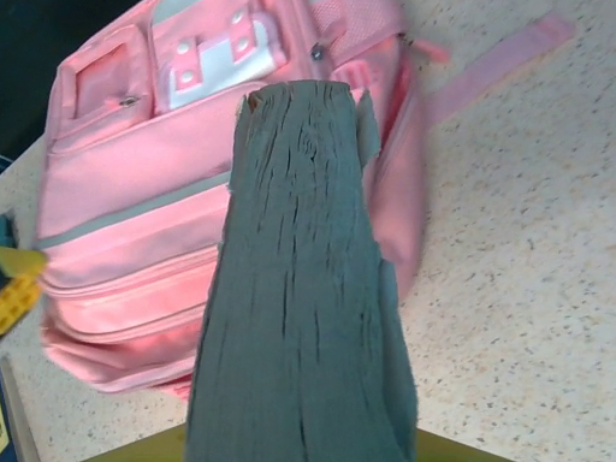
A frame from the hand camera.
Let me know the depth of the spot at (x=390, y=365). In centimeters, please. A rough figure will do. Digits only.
6

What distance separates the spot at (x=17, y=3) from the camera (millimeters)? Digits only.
523

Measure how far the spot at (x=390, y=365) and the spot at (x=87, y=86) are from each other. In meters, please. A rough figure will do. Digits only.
0.53

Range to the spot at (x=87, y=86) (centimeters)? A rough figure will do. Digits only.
50

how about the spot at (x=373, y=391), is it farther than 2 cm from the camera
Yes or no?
yes

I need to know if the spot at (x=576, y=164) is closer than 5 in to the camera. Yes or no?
no

